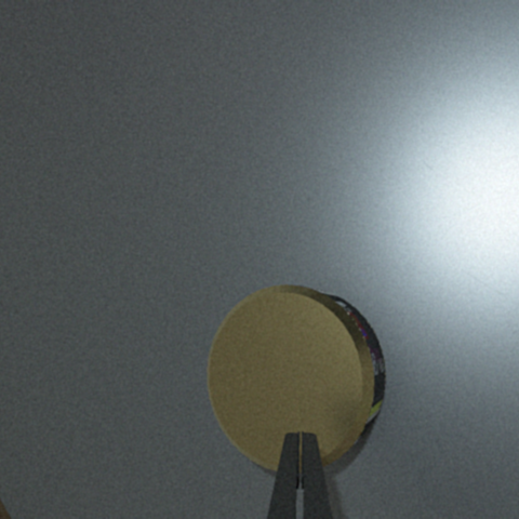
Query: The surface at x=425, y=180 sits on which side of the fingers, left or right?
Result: The surface at x=425, y=180? right.
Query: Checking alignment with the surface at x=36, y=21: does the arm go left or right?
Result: Left, judging by the image.
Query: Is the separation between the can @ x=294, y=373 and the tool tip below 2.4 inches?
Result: Yes.
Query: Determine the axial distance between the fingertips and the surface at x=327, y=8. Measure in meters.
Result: Estimated 0.17 meters.
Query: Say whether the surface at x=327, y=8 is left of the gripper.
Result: No.
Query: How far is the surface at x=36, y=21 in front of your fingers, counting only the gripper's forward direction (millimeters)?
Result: Something like 287 millimeters.
